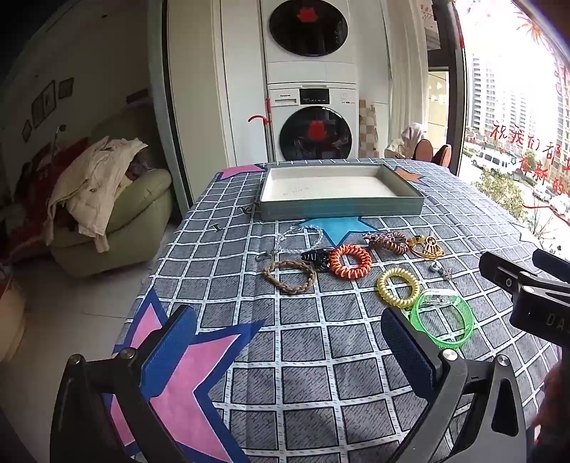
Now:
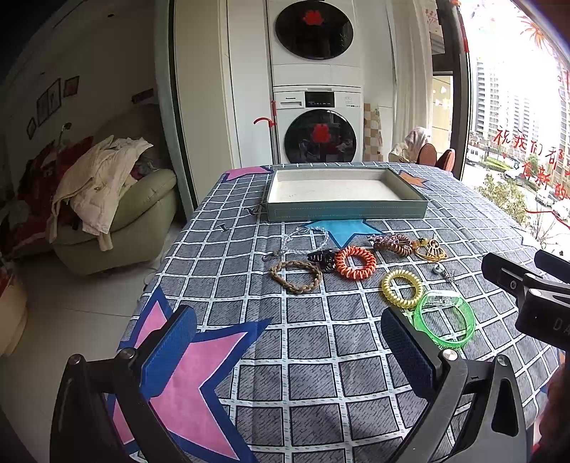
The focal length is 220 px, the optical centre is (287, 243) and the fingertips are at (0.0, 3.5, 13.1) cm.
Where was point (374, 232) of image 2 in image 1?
[369, 230]
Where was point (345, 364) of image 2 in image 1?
[340, 366]
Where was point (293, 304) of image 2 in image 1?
[286, 305]
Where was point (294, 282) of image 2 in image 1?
[287, 283]
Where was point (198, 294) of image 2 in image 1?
[191, 295]
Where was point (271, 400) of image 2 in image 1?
[264, 404]
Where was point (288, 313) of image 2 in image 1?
[281, 314]
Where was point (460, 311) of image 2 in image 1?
[458, 309]
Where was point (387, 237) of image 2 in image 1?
[383, 234]
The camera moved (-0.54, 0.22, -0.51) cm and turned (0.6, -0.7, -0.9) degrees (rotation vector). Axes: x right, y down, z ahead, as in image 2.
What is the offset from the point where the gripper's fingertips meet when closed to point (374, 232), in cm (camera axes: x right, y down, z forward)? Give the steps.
In image 1: (369, 230)
Lens distortion: small
With the camera's turn undone = (369, 230) rotated by (-0.6, 0.7, 0.9) degrees = (372, 234)
Disparity in x = 372 - 374 = -2 px, too small to triangulate
Depth by eye: about 32.8 cm
Right of the camera: about 13.7 cm
Down from the camera: about -1.7 cm
From the fingertips = (right, down, depth) - fingertips = (13.7, -1.7, 32.8) - (0.0, 3.5, 13.1) = (13.7, -5.2, 19.7) cm
If I closed now, would that point be between the fingertips? no
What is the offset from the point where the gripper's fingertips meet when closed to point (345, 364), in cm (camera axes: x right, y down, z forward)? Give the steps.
In image 1: (340, 366)
Lens distortion: too large to triangulate
Depth by eye: about 16.5 cm
Right of the camera: about 5.0 cm
Down from the camera: about 10.4 cm
From the fingertips = (right, down, depth) - fingertips = (5.0, 10.4, 16.5) - (0.0, 3.5, 13.1) = (5.0, 6.9, 3.4) cm
If I closed now, would that point be between the fingertips? no
